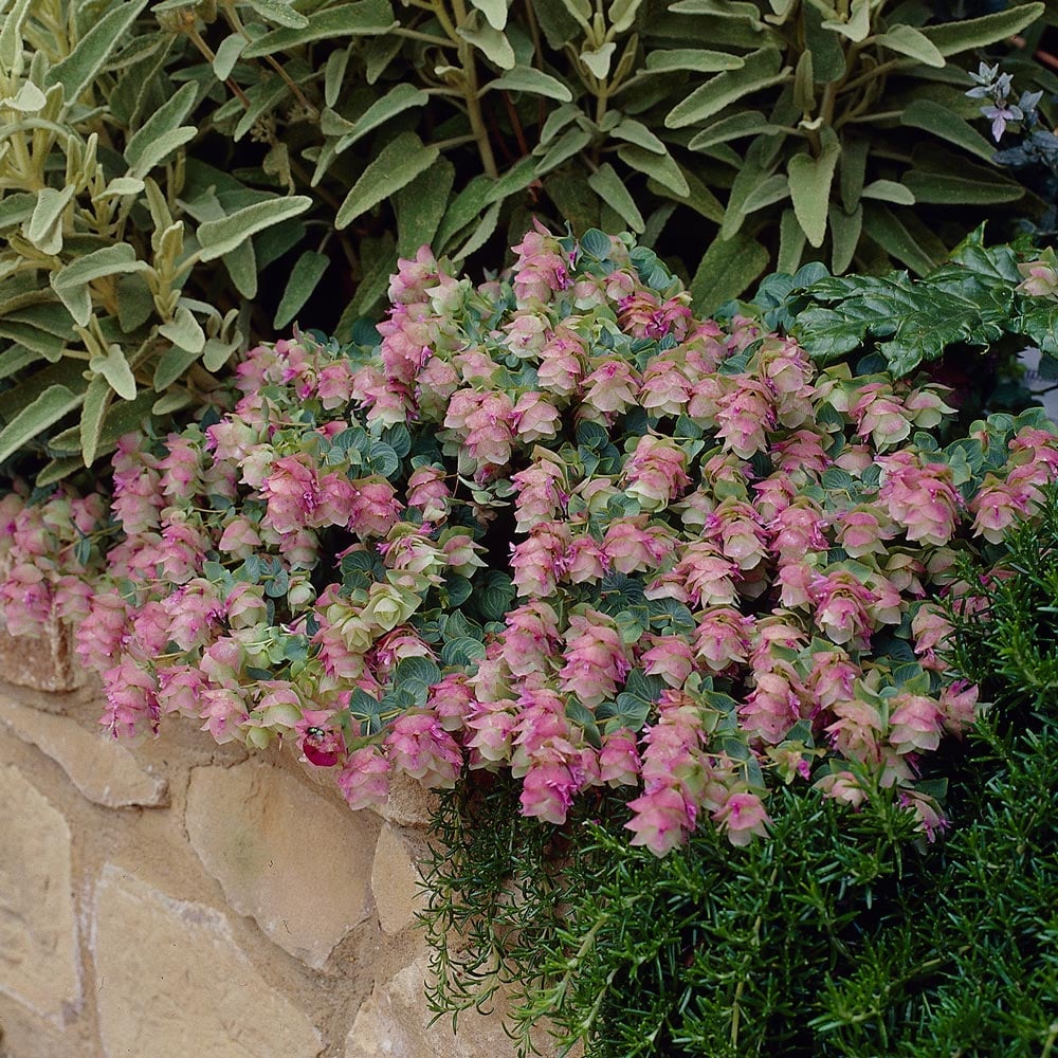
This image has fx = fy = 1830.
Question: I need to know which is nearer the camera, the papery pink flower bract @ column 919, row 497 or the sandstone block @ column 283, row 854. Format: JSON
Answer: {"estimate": "papery pink flower bract"}

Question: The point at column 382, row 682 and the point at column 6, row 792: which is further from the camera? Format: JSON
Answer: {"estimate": "point at column 6, row 792"}

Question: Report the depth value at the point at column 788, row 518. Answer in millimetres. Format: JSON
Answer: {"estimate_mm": 774}

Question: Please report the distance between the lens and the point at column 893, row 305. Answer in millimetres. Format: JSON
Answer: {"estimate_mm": 841}

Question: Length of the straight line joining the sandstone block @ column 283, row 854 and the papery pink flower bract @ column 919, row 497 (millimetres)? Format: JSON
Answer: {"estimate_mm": 359}

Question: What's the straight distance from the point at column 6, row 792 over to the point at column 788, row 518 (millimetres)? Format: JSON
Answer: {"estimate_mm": 511}

